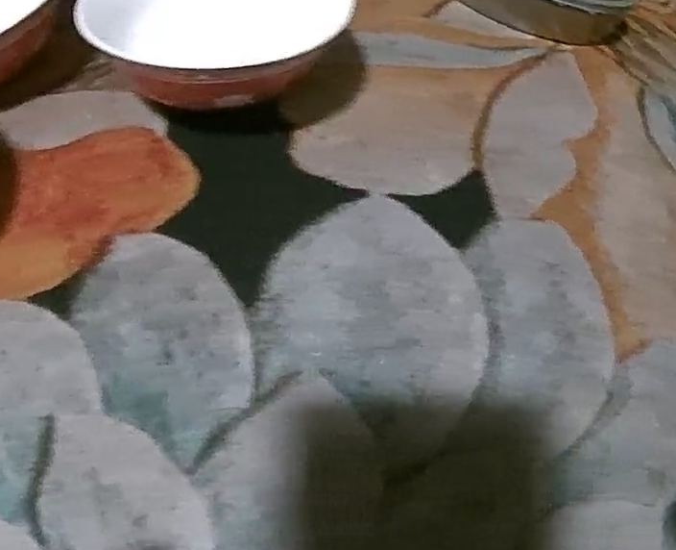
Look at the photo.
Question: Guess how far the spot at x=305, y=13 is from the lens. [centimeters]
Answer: 24.0 centimeters

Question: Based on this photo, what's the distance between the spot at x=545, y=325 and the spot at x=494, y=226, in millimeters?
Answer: 45 millimeters

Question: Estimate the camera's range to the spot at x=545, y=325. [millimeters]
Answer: 215 millimeters

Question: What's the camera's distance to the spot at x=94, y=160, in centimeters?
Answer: 22.9 centimeters

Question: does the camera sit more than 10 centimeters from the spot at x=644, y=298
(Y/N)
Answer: Y

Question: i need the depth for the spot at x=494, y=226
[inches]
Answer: 9.2 inches

